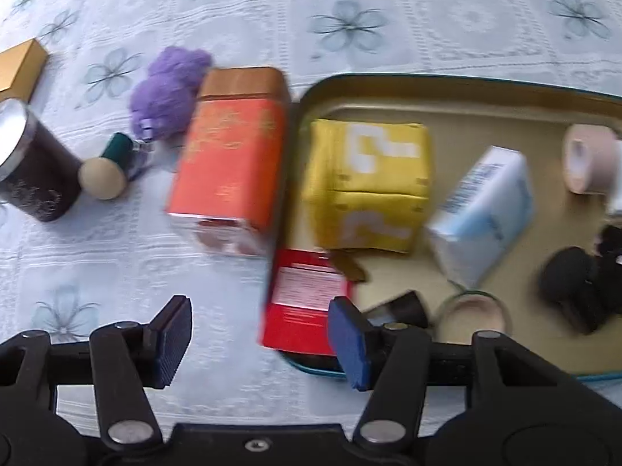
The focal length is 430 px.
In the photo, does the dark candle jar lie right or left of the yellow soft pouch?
Left
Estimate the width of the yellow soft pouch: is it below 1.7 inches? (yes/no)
No
